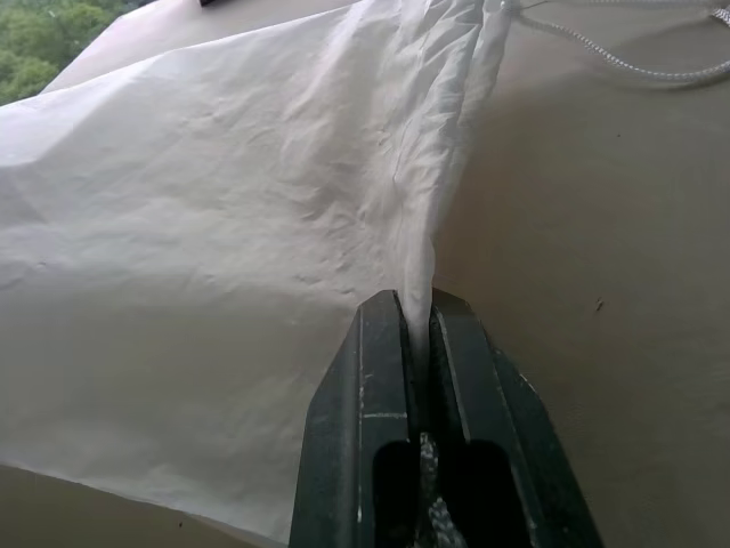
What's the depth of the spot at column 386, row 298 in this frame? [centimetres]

8.5 centimetres or so.

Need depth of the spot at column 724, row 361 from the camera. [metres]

That's 0.084 metres.

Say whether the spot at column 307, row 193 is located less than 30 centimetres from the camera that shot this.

Yes

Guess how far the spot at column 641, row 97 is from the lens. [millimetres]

Depth: 135 millimetres.

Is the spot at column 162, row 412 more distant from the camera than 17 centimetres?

No

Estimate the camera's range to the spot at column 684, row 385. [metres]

0.083 metres, roughly.

